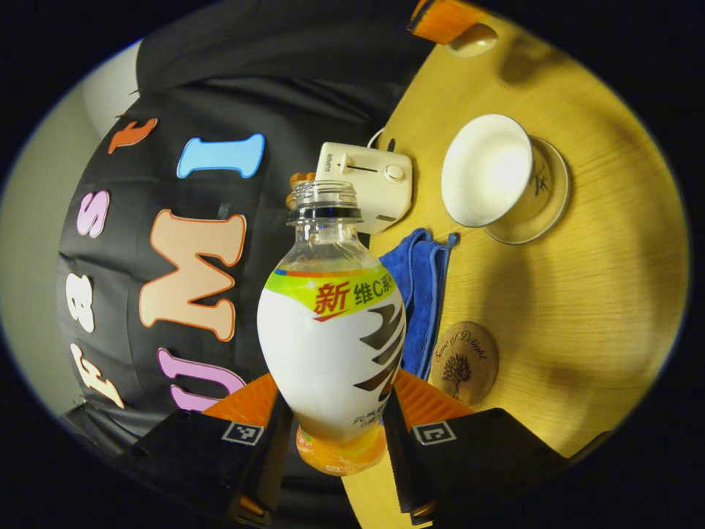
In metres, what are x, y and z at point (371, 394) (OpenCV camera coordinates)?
(0.008, 0.059, 0.081)

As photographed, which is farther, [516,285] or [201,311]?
[201,311]

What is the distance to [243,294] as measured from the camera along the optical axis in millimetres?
592

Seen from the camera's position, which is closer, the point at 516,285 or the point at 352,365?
the point at 352,365

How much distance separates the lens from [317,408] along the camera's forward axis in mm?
80

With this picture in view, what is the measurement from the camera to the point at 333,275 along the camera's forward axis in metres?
0.078

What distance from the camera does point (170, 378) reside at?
503mm

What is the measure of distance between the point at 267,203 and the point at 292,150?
211mm

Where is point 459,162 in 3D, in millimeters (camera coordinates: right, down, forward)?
(88, -94, 161)

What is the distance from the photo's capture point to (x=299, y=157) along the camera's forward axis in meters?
0.654

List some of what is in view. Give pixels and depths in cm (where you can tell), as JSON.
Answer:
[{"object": "coaster", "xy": [463, 361], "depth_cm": 18.1}, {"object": "water bottle", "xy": [333, 345]}, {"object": "open teacup", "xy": [485, 170], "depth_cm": 14.7}, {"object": "tabletop", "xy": [588, 294]}]

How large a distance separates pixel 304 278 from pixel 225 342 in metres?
0.638

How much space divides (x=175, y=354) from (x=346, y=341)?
2.463 ft

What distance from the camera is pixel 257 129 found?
62.8 centimetres

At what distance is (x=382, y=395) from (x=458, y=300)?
16.7cm

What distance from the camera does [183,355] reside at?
0.524 metres

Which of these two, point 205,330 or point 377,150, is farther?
point 205,330

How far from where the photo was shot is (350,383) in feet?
0.248
